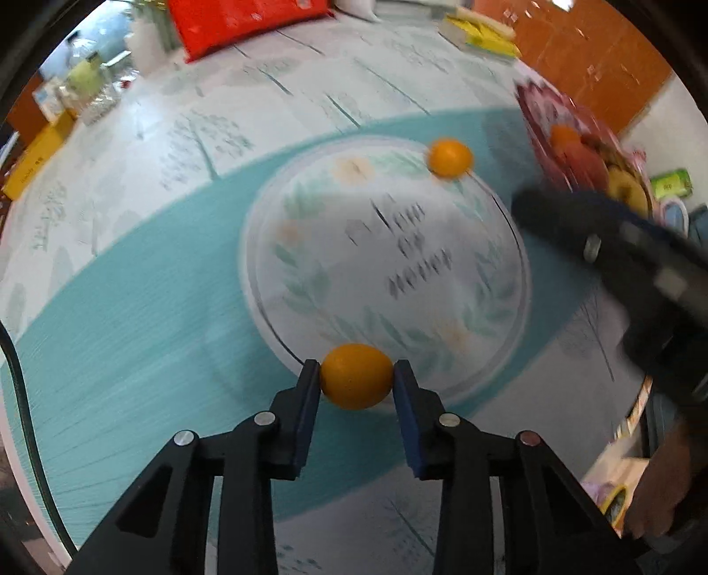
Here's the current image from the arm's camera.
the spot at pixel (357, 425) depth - 13.8 centimetres
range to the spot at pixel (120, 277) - 14.8 centimetres
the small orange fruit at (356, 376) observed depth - 10.8 centimetres
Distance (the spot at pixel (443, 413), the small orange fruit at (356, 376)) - 4.1 centimetres
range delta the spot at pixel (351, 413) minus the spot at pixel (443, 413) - 6.2 centimetres
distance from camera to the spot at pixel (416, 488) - 12.9 centimetres
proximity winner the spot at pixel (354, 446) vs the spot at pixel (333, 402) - the spot at pixel (333, 402)
